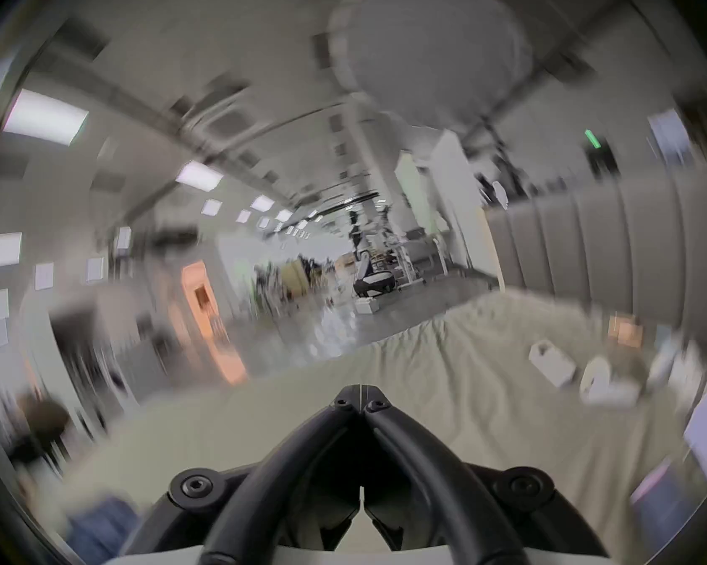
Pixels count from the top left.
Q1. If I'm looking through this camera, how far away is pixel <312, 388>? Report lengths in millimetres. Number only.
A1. 707

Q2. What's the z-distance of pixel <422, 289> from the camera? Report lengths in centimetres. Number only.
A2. 298.1

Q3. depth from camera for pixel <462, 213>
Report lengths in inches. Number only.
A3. 107.3

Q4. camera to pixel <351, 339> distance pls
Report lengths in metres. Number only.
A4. 2.380

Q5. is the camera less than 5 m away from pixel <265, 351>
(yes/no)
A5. yes

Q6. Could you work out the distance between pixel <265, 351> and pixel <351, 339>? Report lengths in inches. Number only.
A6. 60.4

